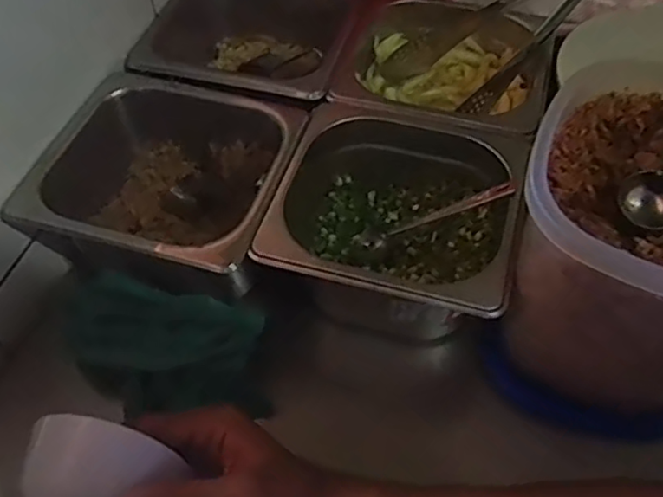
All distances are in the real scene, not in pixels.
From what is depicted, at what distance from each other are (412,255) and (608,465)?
0.690 feet

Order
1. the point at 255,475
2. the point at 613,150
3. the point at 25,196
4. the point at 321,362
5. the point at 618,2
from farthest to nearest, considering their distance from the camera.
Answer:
1. the point at 618,2
2. the point at 321,362
3. the point at 25,196
4. the point at 613,150
5. the point at 255,475

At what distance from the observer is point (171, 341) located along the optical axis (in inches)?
17.56

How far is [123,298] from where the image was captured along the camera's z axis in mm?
460

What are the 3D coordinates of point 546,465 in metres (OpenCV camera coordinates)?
(0.160, 0.162, 0.461)

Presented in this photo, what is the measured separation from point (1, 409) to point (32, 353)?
0.149ft

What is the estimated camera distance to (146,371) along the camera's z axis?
1.457 feet

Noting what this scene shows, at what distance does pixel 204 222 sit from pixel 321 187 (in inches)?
4.40

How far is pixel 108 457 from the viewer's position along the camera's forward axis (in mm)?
336

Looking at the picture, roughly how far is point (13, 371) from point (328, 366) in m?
0.24

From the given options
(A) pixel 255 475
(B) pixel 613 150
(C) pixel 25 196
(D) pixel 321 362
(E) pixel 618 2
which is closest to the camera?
(A) pixel 255 475

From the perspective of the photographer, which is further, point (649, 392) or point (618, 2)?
point (618, 2)

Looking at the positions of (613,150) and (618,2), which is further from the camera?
(618,2)

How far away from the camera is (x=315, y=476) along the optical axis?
0.37 meters

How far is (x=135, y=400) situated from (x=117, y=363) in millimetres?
30

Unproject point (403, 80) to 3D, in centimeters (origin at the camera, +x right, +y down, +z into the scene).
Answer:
(6.7, -15.7, 58.8)

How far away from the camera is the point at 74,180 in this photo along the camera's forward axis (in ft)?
1.94

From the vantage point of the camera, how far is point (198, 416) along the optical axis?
1.212 ft

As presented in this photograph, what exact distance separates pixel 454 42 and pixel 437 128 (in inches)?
5.96

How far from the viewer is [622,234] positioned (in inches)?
13.93

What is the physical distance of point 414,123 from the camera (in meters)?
0.49

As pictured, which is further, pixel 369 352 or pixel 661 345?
pixel 369 352

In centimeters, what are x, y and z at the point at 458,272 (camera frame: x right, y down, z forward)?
(9.4, 1.8, 46.2)
